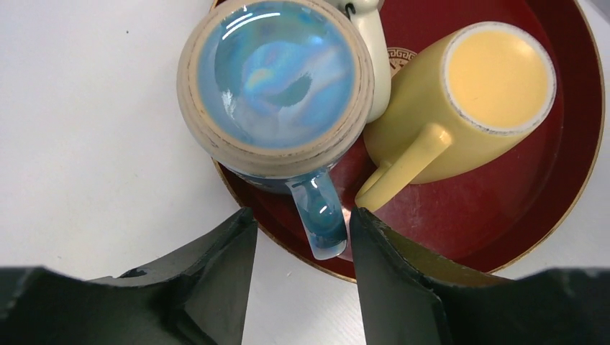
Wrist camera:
Edge to edge, the mug at (475,86) spans 6.9 centimeters.
The nearer to the camera, of the mug at (475,86) and the red tray, is the mug.
The depth at the handle at (314,193) is 14.1 centimeters.
